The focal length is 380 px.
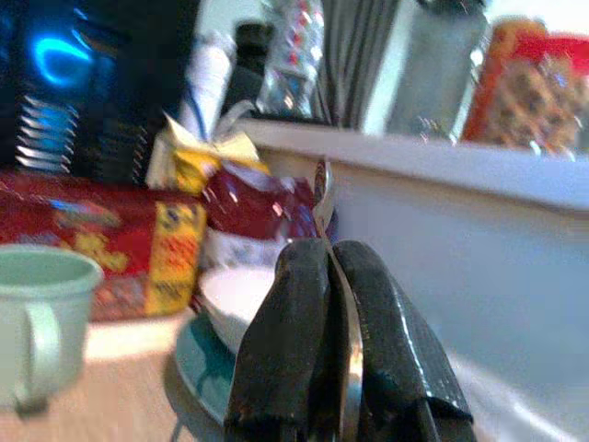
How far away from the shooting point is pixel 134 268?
1.140 ft

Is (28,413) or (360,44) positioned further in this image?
(360,44)

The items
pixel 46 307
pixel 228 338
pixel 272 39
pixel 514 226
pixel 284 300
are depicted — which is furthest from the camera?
pixel 272 39

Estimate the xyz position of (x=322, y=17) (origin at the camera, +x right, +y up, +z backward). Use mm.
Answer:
(49, 397, -723)

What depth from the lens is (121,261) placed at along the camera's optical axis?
13.32 inches

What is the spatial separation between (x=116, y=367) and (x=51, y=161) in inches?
12.23

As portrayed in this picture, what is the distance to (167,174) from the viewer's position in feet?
1.60

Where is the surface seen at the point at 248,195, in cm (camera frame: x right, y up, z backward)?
(-5.3, 2.8, -40.3)

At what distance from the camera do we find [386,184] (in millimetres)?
433

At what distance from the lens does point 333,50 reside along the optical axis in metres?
0.93

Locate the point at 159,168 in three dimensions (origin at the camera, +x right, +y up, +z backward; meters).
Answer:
(-0.185, 0.071, -0.504)

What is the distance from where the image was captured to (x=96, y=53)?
0.46 m

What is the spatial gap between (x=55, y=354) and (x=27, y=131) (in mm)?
336

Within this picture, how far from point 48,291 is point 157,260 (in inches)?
5.54

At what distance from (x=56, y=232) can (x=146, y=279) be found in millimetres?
88

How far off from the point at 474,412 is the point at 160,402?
0.857 ft

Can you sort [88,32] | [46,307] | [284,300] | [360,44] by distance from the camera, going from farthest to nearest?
[360,44] → [88,32] → [46,307] → [284,300]

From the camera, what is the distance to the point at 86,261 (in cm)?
27.1

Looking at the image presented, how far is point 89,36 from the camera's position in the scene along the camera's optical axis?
0.46 m

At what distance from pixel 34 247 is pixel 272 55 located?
0.55 meters

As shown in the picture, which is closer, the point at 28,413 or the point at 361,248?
the point at 361,248

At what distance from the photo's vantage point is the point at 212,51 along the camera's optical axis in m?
0.57

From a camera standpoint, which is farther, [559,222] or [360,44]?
[360,44]
